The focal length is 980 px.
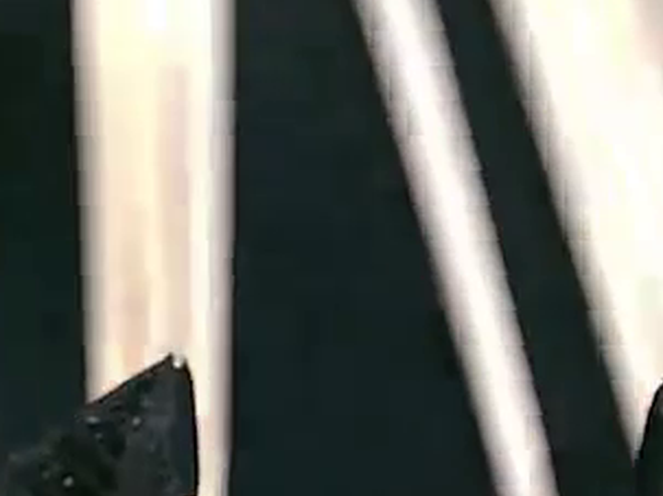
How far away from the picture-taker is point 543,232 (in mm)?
145

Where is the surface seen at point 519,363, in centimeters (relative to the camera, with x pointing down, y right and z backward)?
(1.7, 2.8, -14.7)

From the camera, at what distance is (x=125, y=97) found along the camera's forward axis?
14.3cm

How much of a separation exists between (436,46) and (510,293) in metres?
0.04

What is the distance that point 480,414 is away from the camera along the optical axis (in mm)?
148

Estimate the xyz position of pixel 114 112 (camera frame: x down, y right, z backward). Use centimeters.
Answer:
(-2.0, -3.2, -14.4)

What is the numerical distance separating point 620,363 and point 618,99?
3.9cm

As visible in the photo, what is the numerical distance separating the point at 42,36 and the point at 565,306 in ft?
0.28

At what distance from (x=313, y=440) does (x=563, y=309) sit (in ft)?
0.14

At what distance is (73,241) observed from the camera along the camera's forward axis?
0.478 feet

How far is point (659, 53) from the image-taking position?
5.60 inches

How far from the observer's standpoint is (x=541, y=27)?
0.14 metres

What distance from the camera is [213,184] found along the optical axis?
144mm

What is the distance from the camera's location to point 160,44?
14.3 centimetres

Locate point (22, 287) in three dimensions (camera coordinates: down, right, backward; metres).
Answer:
(0.006, -0.046, -0.146)

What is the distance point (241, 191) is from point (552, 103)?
1.83 inches

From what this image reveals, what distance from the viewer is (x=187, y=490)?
4.96 inches
